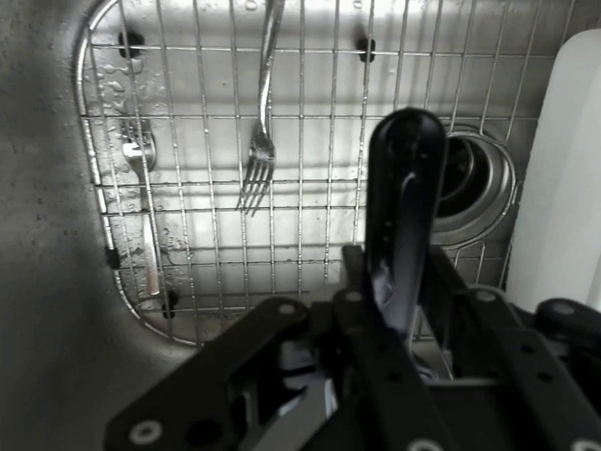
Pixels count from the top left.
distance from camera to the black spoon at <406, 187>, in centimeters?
approx. 12.2 cm
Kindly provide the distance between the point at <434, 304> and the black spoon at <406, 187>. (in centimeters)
approx. 4.6 cm
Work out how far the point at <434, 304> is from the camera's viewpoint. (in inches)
approx. 5.8 in
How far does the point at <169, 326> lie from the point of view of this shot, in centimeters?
approx. 48.3 cm
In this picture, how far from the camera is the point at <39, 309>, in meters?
approx. 0.341 m
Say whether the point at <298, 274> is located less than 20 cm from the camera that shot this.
no
